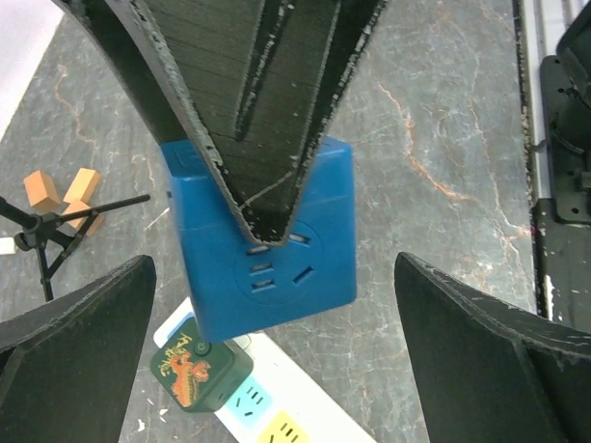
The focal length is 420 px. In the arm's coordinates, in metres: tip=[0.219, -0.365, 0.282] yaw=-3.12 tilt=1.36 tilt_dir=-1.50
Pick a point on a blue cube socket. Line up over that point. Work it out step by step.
Blue cube socket: at (261, 286)
Going straight down, the gripper lands at: (273, 264)
Offset right in the picture ≈ -0.001 m
Offset up in the picture ≈ -0.011 m
Picture right, in the arm's axes = (cos(yaw), sin(yaw)) = (cos(-3.12), sin(-3.12)) = (-1.000, -0.022)
Picture up, in the arm's axes = (-sin(yaw), cos(yaw)) = (0.022, -1.000)
Move = offset right × picture right + offset up × picture up = -0.001 × (-1.000, -0.022) + (-0.011) × (0.022, -1.000) = (0.001, 0.011) m
Goal = tip + move = (0.219, -0.365) + (0.001, 0.011) = (0.220, -0.354) m
Length of the move = √(0.001² + 0.011²) = 0.011 m
Lined up before moving (within 0.02 m)? 0.011 < 0.02, so yes
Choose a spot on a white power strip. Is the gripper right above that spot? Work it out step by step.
White power strip: at (298, 416)
Going straight down, the gripper lands at: (273, 264)
Offset right in the picture ≈ -0.046 m, after correcting for the viewing angle (in raw pixels, the point is right of the landing spot)
Offset up in the picture ≈ -0.044 m
Picture right, in the arm's axes = (cos(yaw), sin(yaw)) = (cos(-3.12), sin(-3.12)) = (-1.000, -0.022)
Picture up, in the arm's axes = (-sin(yaw), cos(yaw)) = (0.022, -1.000)
Move = offset right × picture right + offset up × picture up = -0.046 × (-1.000, -0.022) + (-0.044) × (0.022, -1.000) = (0.045, 0.045) m
Goal = tip + move = (0.219, -0.365) + (0.045, 0.045) = (0.264, -0.320) m
Length of the move = √(0.045² + 0.045²) = 0.064 m
Lined up (within 0.02 m)? 0.064 ≥ 0.02, so no
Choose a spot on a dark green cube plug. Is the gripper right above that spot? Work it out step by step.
Dark green cube plug: at (201, 370)
Going straight down, the gripper lands at: (273, 264)
Offset right in the picture ≈ -0.107 m
Offset up in the picture ≈ -0.012 m
Picture right, in the arm's axes = (cos(yaw), sin(yaw)) = (cos(-3.12), sin(-3.12)) = (-1.000, -0.022)
Picture up, in the arm's axes = (-sin(yaw), cos(yaw)) = (0.022, -1.000)
Move = offset right × picture right + offset up × picture up = -0.107 × (-1.000, -0.022) + (-0.012) × (0.022, -1.000) = (0.107, 0.014) m
Goal = tip + move = (0.219, -0.365) + (0.107, 0.014) = (0.326, -0.351) m
Length of the move = √(0.107² + 0.014²) = 0.108 m
Lined up (within 0.02 m)? 0.108 ≥ 0.02, so no
